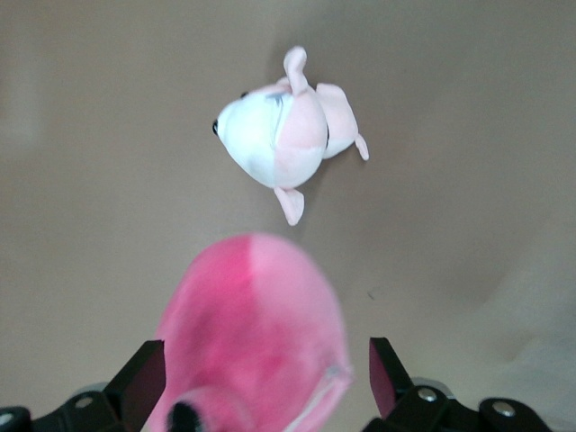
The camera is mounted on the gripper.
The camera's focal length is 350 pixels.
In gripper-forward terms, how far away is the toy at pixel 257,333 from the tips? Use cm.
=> I'd say 2.7 centimetres.
